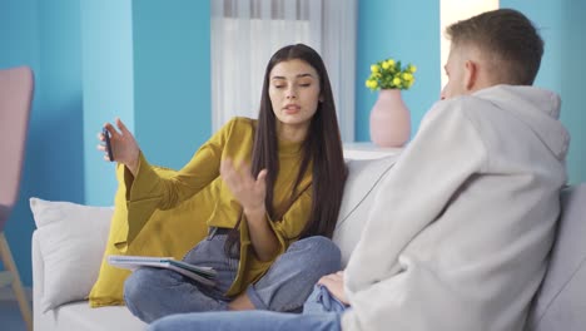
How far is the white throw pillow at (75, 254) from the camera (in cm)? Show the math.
Edges: (48, 200), (48, 310)
True size ~ 35.9 cm
Size in the image = 310 - 200 = 110 px
Focal length ~ 880 px
Depth = focal length * true size / size in the image = 880 * 35.9 / 110 = 287.2 cm
